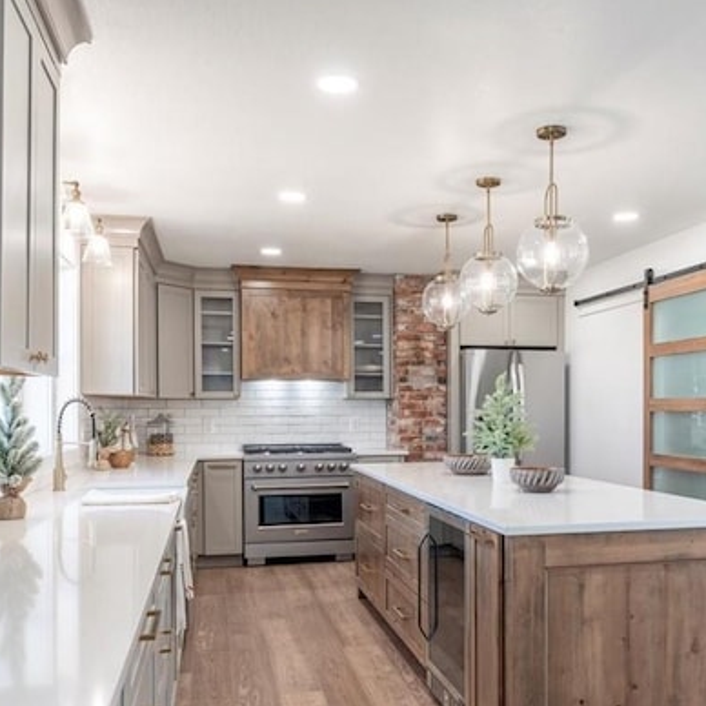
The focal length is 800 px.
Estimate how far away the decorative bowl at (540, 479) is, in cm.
330.1
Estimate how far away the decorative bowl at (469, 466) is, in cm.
417.2
